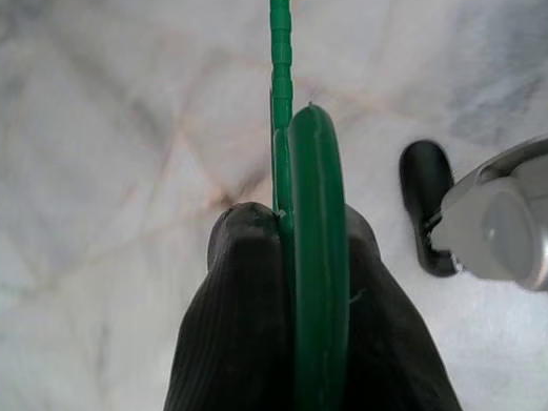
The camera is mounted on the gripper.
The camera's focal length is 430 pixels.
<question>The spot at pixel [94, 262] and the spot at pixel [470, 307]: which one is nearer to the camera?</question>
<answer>Pretty sure it's the spot at pixel [470, 307].</answer>
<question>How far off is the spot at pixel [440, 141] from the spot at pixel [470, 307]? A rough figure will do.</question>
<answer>It comes to 240 mm.</answer>
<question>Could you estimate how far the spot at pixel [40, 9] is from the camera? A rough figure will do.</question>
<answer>The depth is 786 mm.</answer>
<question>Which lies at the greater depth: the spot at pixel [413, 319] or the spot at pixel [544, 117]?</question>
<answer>I'd go with the spot at pixel [544, 117].</answer>
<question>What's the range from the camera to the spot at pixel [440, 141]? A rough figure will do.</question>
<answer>The spot at pixel [440, 141] sits about 607 mm away.</answer>
